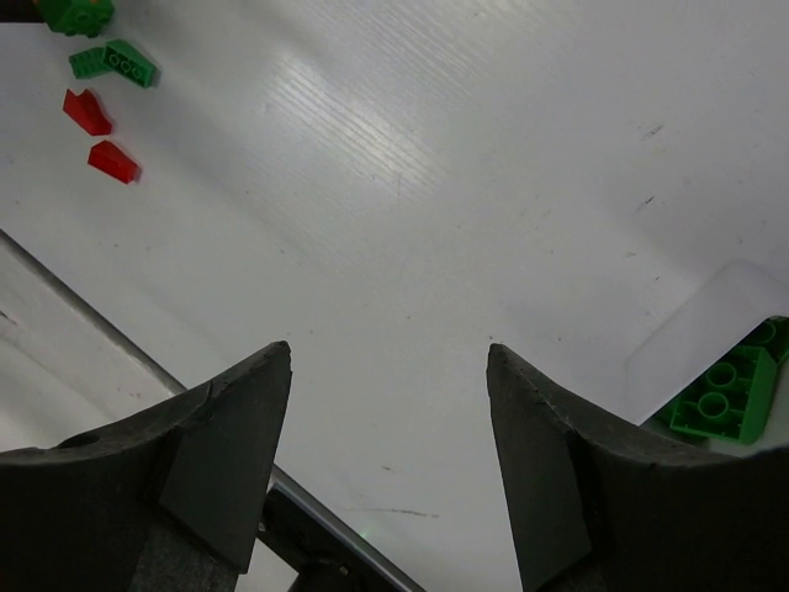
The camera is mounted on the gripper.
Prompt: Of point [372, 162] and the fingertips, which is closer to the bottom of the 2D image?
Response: the fingertips

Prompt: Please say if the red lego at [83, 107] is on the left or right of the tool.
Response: left

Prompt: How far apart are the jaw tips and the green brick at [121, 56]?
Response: roughly 12.6 in

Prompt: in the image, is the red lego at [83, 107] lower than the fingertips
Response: no

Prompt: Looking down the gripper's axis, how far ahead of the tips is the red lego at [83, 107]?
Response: roughly 10.0 in

